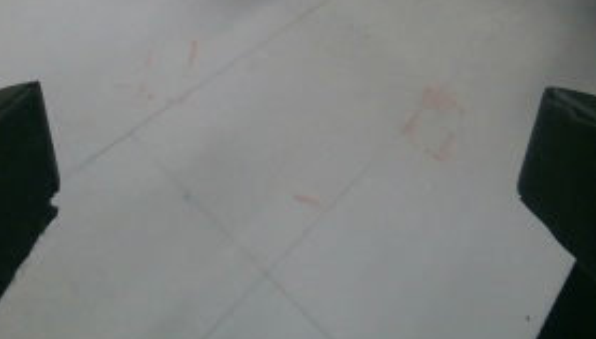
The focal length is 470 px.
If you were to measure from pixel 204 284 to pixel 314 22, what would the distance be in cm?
17.0

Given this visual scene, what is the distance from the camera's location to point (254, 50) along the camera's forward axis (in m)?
0.26

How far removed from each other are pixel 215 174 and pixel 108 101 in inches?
2.53

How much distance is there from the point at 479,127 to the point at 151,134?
0.607 feet

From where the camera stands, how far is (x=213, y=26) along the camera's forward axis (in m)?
0.26

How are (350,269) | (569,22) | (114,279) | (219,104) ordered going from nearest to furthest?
(114,279) < (350,269) < (219,104) < (569,22)

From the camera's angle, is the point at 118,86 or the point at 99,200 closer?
the point at 99,200

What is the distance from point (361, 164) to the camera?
243 millimetres

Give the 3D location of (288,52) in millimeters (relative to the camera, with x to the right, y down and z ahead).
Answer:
(-6, -67, 265)

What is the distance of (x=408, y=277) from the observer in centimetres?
22.1

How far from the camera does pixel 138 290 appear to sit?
0.605 ft

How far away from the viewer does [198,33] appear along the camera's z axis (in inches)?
9.98

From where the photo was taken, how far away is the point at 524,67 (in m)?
0.32

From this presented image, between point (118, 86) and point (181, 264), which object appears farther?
point (118, 86)

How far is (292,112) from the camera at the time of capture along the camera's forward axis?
24.6 centimetres

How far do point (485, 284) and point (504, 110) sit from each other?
0.11 metres

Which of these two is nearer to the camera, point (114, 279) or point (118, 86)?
point (114, 279)

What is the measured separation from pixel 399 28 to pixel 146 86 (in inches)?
6.50

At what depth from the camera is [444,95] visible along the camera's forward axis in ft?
0.93

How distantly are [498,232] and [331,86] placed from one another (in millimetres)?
115

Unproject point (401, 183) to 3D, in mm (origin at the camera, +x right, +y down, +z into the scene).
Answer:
(53, 7, 244)

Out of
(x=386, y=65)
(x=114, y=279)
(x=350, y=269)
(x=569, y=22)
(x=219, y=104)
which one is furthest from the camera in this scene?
(x=569, y=22)

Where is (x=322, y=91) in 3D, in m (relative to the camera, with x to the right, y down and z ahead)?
(0.013, -0.044, 0.258)
